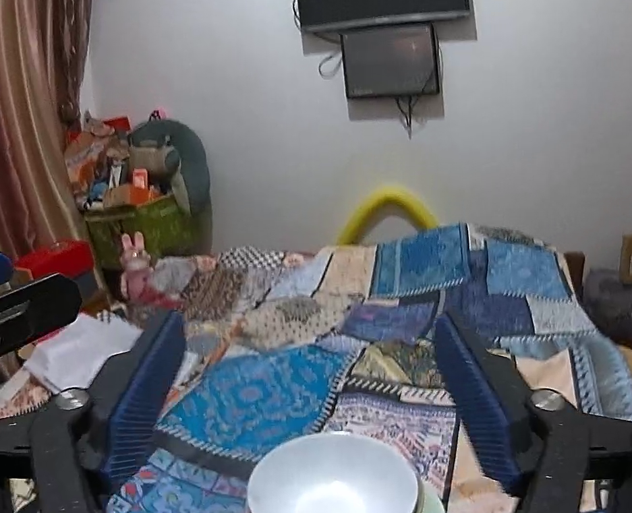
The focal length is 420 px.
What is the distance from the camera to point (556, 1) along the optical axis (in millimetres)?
1271

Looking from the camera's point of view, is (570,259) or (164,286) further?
(164,286)

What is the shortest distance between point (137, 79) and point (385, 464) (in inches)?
87.98

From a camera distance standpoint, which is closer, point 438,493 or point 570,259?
point 438,493

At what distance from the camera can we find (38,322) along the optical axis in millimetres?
114

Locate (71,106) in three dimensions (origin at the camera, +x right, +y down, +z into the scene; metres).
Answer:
(-1.357, -0.803, 1.916)

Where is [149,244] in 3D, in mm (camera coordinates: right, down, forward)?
(-734, -43, 1743)

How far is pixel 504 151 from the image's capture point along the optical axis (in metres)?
1.587

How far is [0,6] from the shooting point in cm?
129.4

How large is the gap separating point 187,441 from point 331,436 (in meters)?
0.231

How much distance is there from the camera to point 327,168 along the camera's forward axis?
1.851 metres

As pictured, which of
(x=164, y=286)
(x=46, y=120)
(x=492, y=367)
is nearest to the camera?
(x=492, y=367)

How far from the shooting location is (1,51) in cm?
136.2

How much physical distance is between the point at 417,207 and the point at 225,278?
2.958 ft

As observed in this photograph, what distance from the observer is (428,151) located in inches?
66.43

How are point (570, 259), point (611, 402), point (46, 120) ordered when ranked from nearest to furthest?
point (611, 402) < point (570, 259) < point (46, 120)

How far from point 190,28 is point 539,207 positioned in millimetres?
1859

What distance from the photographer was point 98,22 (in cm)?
192.4

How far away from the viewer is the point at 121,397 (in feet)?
0.286

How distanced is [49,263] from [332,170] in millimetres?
1240

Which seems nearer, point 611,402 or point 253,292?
point 611,402

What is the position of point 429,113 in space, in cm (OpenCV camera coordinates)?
(48.0, -58.8, 162.6)

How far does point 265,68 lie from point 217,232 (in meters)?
0.871
